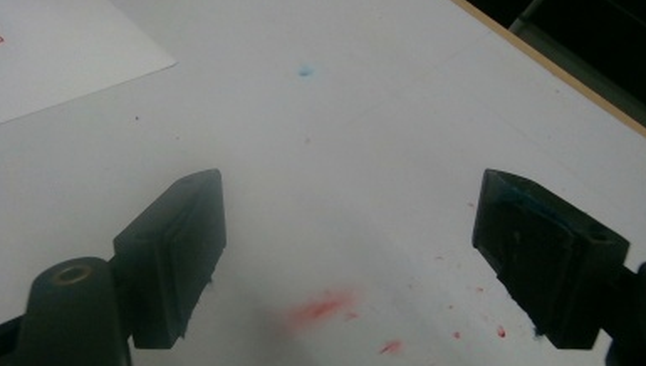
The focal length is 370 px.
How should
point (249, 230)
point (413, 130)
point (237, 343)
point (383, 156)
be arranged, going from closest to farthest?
1. point (237, 343)
2. point (249, 230)
3. point (383, 156)
4. point (413, 130)

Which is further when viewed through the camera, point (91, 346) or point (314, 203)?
point (314, 203)

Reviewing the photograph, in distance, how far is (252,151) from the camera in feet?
0.585

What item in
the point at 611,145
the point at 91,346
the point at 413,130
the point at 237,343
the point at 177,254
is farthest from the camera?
the point at 611,145

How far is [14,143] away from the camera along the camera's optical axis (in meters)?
0.140

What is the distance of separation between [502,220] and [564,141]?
261 mm

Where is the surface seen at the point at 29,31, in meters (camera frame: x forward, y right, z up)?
(0.176, -0.144, 0.074)

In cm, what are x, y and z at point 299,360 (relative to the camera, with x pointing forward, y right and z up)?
(13.0, -0.8, -6.3)

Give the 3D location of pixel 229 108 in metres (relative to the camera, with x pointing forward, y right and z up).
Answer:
(0.190, -0.049, 0.039)

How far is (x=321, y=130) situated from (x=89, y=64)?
12.0 cm

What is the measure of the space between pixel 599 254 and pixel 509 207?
0.073 feet

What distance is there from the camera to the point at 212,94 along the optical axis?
192mm

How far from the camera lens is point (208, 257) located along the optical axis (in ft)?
0.295

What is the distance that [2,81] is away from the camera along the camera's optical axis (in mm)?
155

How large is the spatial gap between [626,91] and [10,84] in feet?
6.757

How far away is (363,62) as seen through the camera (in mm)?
262

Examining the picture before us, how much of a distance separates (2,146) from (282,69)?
143 mm

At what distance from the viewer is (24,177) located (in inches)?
5.29

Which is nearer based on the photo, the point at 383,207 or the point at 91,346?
the point at 91,346

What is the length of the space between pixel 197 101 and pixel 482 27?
0.334 meters

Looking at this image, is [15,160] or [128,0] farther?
[128,0]

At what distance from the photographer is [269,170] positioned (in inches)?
6.92

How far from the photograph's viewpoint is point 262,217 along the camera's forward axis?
159 mm
